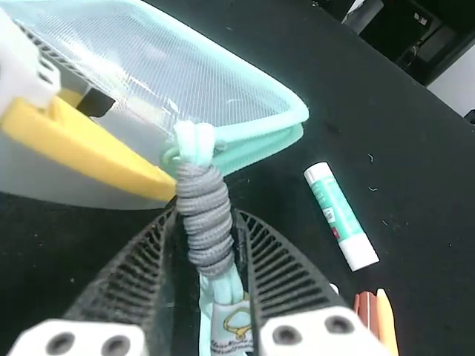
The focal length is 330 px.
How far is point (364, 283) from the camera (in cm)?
23.0
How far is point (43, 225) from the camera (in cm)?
18.4
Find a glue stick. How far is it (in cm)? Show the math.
Location: (353, 242)
Edge pixels: (313, 165), (366, 265)
Apparent span = √((366 − 313)² + (265 − 165)²) = 113 px
Real span ≈ 7.9 cm
Depth = focal length × real span ÷ apparent span = 330 × 7.9 ÷ 113 = 23.1 cm
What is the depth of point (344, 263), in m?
0.233
